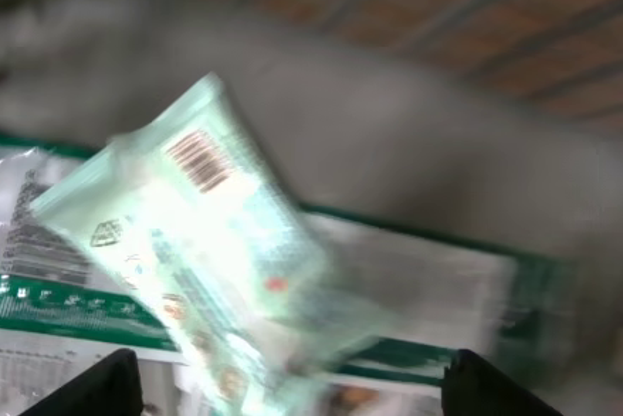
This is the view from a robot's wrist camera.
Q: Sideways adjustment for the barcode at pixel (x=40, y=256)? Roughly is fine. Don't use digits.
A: Left nine centimetres
